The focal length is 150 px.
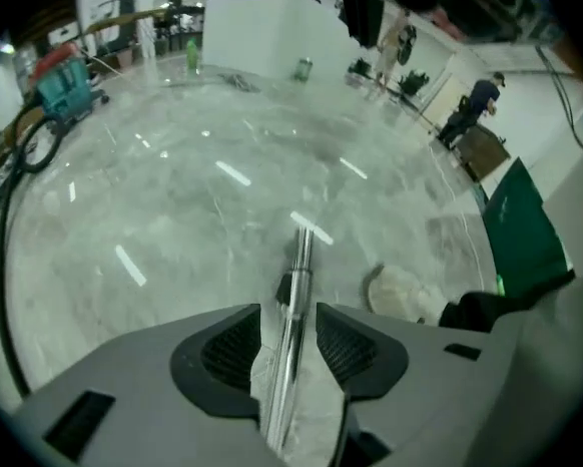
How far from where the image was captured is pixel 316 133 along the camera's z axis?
0.424 metres

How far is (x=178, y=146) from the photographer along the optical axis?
280 mm

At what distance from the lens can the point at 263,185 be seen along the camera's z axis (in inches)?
11.21

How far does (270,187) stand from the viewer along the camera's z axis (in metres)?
0.286

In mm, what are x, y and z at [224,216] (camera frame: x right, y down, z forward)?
(-110, -27, 238)

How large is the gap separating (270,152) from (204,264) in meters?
0.281

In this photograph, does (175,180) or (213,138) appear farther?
(213,138)

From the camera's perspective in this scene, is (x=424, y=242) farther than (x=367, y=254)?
Yes

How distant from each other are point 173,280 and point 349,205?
34.8cm

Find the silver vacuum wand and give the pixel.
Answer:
[295,299]

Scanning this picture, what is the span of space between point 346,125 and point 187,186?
61.0 cm

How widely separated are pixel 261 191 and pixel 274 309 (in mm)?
204

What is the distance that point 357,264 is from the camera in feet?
0.849

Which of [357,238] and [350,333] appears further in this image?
[357,238]

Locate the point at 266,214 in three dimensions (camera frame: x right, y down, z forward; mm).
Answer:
(-42, -32, 258)

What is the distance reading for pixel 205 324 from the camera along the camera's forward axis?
0.061 m

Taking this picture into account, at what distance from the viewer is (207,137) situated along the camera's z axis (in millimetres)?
312

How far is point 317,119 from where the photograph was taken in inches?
18.87
